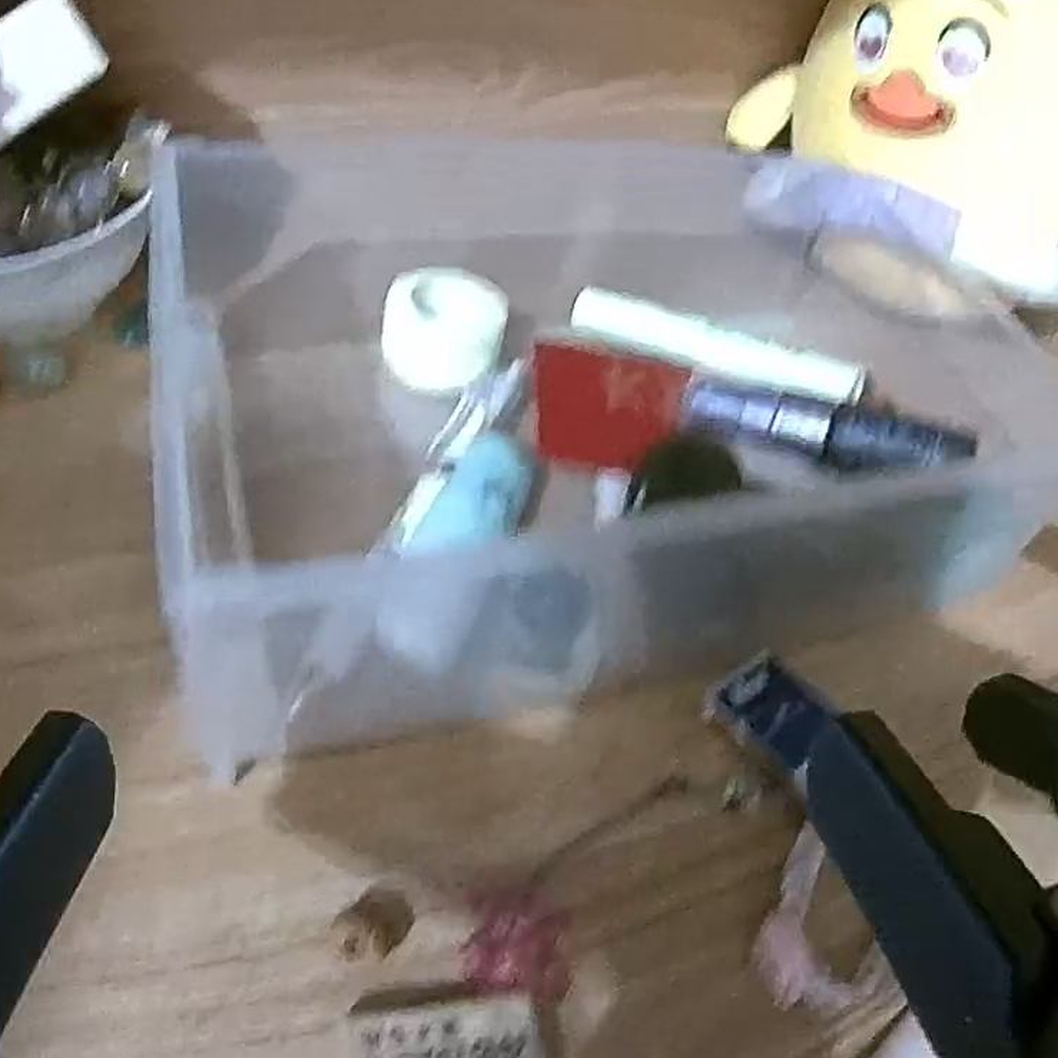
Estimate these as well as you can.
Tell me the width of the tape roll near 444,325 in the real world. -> The estimated width of the tape roll near 444,325 is 38 millimeters.
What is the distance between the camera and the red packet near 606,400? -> The red packet near 606,400 has a depth from the camera of 266 millimeters.
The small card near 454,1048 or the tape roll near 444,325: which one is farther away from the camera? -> Out of the small card near 454,1048 and the tape roll near 444,325, the one further from the camera is the tape roll.
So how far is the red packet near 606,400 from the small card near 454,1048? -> Straight-line distance, the red packet near 606,400 to the small card near 454,1048: 186 millimeters.
